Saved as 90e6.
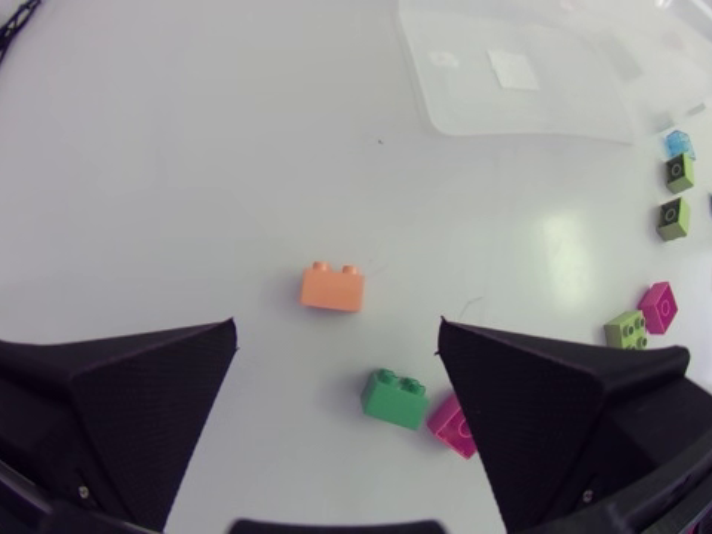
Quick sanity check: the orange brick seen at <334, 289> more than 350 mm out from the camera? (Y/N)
N.
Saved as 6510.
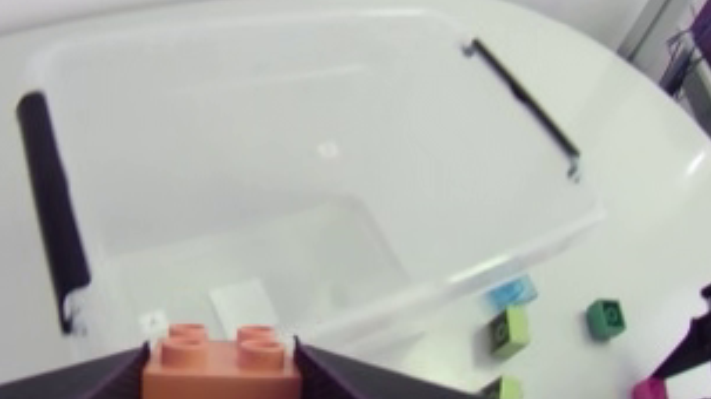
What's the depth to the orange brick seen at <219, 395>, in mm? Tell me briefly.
Roughly 94 mm from the viewpoint.
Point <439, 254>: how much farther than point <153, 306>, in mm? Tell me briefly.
119 mm, approximately.
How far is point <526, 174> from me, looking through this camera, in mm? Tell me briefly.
Roughly 330 mm from the viewpoint.
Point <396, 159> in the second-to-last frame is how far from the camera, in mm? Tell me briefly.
Around 213 mm.
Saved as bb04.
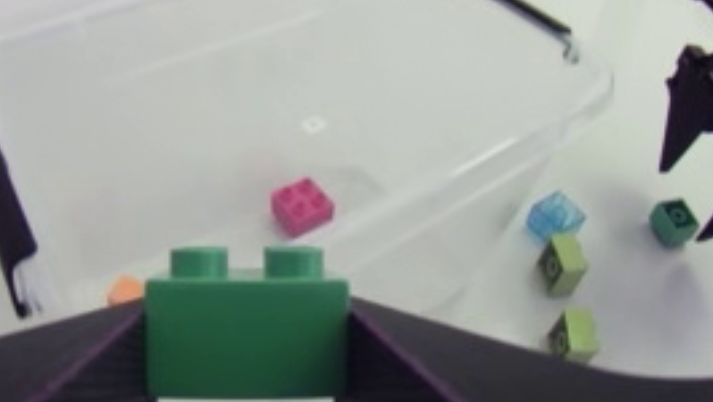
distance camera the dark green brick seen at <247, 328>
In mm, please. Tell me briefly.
The camera is 96 mm from the dark green brick seen at <247, 328>.
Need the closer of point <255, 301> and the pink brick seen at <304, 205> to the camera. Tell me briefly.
Point <255, 301> is closest.
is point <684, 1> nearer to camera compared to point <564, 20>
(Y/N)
N.
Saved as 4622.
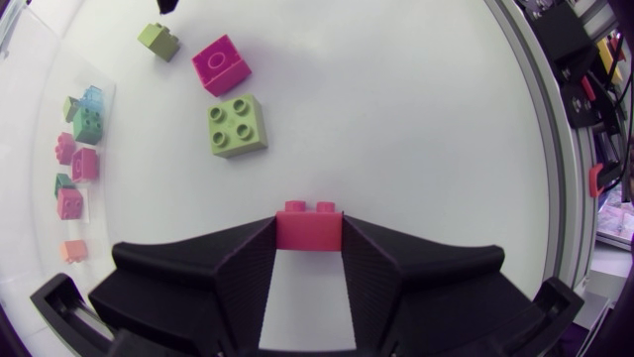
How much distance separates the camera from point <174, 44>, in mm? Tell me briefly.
156 mm from the camera.
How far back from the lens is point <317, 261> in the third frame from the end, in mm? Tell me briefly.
415 mm, roughly.
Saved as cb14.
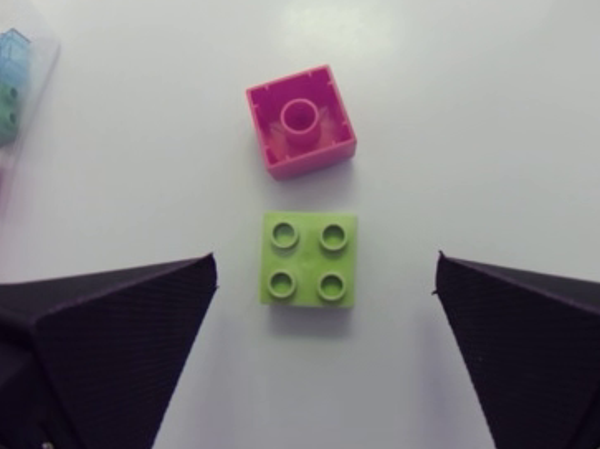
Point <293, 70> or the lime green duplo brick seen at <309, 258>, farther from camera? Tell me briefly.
point <293, 70>
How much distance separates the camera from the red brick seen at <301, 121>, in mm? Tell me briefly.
Estimated at 131 mm.
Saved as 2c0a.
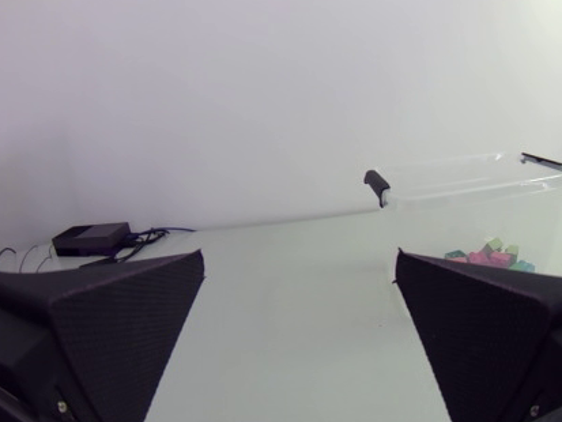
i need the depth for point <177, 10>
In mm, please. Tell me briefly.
Approximately 663 mm.
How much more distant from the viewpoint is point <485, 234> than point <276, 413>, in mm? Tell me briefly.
Point <485, 234> sits 42 mm further back.
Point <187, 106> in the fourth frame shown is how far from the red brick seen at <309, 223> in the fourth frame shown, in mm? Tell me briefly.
Straight line: 130 mm.
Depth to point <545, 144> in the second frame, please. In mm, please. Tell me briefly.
It's about 314 mm away.
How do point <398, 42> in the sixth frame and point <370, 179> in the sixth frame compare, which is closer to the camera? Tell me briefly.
Point <370, 179> in the sixth frame, I think.
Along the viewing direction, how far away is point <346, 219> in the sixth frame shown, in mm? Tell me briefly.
Around 767 mm.
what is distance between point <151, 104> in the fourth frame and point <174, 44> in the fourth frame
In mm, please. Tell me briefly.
I'd say 59 mm.
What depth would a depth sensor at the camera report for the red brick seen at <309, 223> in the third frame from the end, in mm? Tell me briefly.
About 102 mm from the camera.
